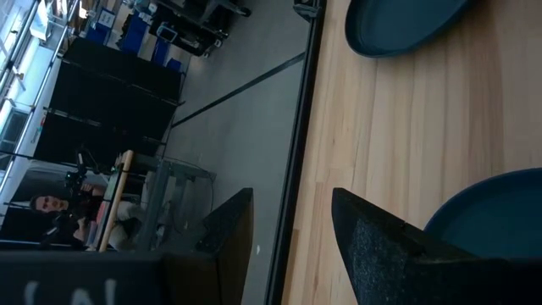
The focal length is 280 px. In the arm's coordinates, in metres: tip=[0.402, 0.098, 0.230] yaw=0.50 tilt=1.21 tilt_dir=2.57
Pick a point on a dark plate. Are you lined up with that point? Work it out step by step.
Dark plate: at (390, 25)
Spot straight below the gripper: (506, 277)
Error right in the picture: about 0.010 m (measured parallel to the ground, though from here the point appears left of the landing spot)
Error up in the picture: about 0.332 m
Picture right, in the arm's axes = (cos(yaw), sin(yaw)) = (cos(0.50), sin(0.50)) = (0.878, 0.479)
Picture up, in the arm's axes = (-sin(yaw), cos(yaw)) = (-0.479, 0.878)
Move = error right * picture right + error up * picture up = 0.010 * (0.878, 0.479) + 0.332 * (-0.479, 0.878) = (-0.150, 0.296) m
New position = tip + move = (0.402, 0.098) + (-0.150, 0.296) = (0.252, 0.394) m
Length of the move = sqrt((-0.150)^2 + 0.296^2) = 0.332 m
Lined up (within 0.02 m)? 0.332 >= 0.02, so no
